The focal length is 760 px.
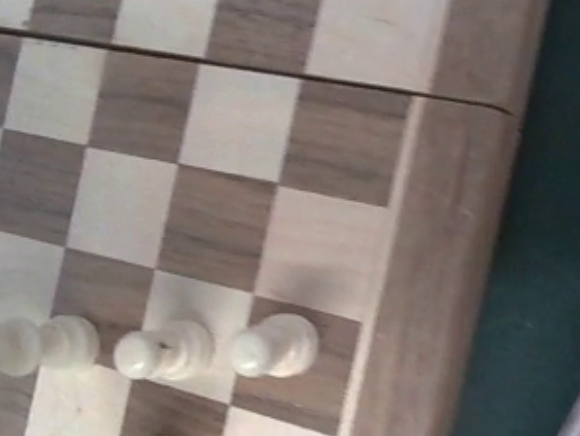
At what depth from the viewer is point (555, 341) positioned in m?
0.193

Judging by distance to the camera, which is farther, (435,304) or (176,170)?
(176,170)

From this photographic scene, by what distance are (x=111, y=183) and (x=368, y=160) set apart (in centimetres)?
7.5

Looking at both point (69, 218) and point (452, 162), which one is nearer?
point (452, 162)

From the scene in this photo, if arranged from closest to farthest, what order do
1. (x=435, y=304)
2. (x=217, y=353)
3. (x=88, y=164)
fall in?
1. (x=435, y=304)
2. (x=217, y=353)
3. (x=88, y=164)

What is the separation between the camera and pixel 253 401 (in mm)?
198

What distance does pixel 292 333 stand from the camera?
0.186 m

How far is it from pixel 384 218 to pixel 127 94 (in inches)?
3.31

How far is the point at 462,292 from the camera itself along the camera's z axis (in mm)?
180

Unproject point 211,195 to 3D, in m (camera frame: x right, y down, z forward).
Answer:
(-0.021, -0.006, 0.209)

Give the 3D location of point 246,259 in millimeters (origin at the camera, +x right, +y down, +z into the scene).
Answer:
(-11, 11, 203)

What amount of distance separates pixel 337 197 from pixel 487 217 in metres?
0.038

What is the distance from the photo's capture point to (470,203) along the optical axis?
181mm

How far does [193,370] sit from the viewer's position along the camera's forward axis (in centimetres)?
19.9

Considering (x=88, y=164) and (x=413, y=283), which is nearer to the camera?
(x=413, y=283)

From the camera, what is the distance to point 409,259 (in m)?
0.185

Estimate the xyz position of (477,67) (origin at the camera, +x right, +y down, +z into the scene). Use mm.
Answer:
(46, -37, 184)

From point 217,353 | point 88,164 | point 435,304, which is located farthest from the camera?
point 88,164

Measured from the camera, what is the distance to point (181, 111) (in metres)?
0.215

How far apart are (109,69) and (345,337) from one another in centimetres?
10.3

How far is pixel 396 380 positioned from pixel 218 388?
0.048m

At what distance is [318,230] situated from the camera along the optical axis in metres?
0.196

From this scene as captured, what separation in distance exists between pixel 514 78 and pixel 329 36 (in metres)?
0.050
